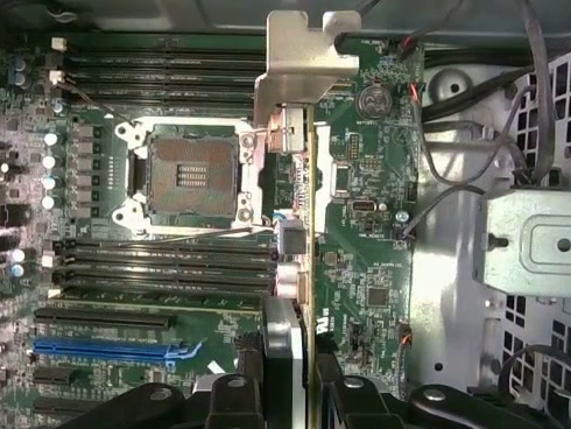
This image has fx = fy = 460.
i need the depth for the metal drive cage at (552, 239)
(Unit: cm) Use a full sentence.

The metal drive cage at (552, 239) appears at a camera distance of 21.5cm.

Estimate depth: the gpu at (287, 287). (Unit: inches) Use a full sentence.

The distance between the lens and the gpu at (287, 287) is 6.1in.

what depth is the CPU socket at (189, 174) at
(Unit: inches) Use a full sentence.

The CPU socket at (189, 174) sits 11.5in from the camera.

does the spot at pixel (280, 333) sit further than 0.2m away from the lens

Nope

